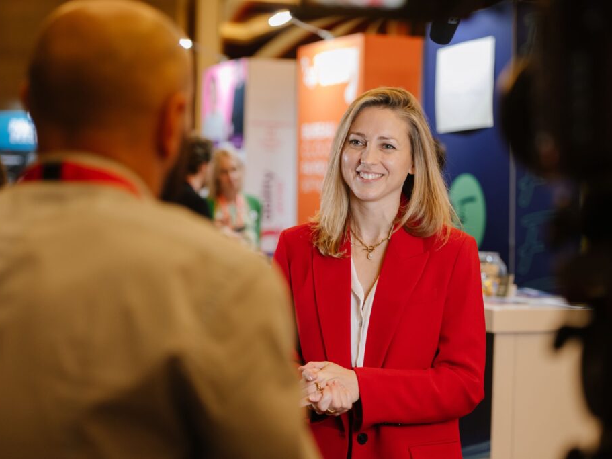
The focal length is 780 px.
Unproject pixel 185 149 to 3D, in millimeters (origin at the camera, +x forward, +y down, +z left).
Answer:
(1120, -114, 171)

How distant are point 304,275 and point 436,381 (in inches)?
19.9

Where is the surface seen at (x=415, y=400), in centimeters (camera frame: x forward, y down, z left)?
(214, 47, -30)

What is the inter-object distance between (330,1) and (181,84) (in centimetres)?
255

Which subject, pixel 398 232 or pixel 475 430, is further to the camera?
pixel 475 430

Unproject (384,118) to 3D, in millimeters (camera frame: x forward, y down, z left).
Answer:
(2406, -340, -241)

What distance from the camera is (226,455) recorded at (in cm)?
94

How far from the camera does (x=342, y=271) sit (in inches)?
91.8

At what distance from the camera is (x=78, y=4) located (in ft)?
3.60

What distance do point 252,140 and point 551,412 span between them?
6086 millimetres

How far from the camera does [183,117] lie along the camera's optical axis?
1.05 metres

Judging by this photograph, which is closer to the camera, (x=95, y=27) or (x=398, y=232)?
(x=95, y=27)

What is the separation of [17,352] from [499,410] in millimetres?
3137

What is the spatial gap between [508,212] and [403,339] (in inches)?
164

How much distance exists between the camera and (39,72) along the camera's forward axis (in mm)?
1029

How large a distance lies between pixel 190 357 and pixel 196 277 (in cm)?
10

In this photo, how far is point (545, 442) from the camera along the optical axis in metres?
3.79

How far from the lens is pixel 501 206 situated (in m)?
6.20

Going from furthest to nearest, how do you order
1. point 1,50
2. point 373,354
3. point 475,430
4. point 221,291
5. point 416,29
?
point 1,50, point 416,29, point 475,430, point 373,354, point 221,291

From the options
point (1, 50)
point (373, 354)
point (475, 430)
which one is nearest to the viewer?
point (373, 354)

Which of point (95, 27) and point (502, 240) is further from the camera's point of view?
point (502, 240)

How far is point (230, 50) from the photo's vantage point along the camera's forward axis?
14.4 meters

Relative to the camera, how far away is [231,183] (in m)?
6.90
